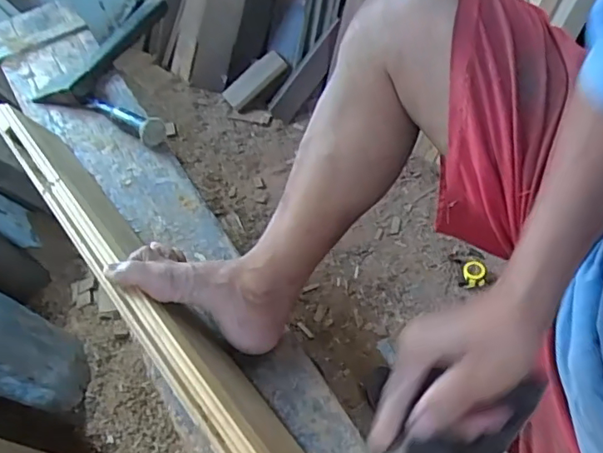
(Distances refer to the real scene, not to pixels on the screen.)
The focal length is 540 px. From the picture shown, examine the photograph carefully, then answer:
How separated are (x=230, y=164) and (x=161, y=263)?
99.5cm

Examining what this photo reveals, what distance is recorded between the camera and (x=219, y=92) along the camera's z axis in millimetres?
1693

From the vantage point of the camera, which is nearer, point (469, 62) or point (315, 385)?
point (469, 62)

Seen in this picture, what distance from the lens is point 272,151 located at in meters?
1.643

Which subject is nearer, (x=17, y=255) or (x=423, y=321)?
(x=423, y=321)

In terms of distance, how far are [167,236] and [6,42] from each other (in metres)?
0.573

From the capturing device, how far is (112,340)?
3.984 ft

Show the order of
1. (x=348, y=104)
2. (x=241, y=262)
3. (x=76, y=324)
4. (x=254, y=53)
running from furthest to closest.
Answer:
1. (x=254, y=53)
2. (x=76, y=324)
3. (x=241, y=262)
4. (x=348, y=104)

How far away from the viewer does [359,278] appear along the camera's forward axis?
55.73 inches

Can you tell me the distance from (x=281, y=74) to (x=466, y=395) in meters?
1.500

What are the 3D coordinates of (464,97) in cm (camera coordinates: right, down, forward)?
(14.9, -11.8, 48.5)

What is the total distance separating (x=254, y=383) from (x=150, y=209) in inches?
12.78

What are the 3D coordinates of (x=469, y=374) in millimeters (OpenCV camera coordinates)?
(110, 96, 346)

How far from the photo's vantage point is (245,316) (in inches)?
25.11

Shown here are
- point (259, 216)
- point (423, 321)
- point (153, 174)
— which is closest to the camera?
point (423, 321)

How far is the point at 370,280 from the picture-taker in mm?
1409

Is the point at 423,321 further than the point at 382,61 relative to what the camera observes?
No

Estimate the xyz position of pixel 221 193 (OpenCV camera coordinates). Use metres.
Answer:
(-0.226, -0.093, 1.546)

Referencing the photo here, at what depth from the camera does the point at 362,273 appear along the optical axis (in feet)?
4.673

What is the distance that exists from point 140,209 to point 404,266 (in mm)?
794

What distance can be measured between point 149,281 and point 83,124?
1.435 feet

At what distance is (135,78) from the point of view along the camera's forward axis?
5.499 ft

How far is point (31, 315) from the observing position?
114.1 centimetres
